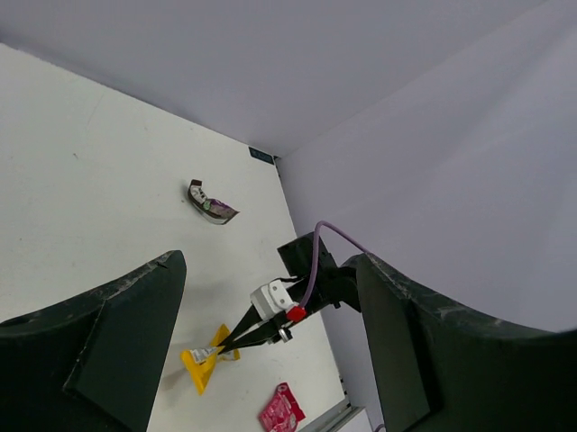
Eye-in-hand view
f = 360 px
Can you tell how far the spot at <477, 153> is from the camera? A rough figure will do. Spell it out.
Thirty-one inches
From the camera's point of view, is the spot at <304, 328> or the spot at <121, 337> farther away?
The spot at <304, 328>
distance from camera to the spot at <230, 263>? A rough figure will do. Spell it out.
Twenty-nine inches
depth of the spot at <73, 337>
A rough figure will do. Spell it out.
Three inches
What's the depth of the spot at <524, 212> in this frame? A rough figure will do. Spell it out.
Twenty-nine inches
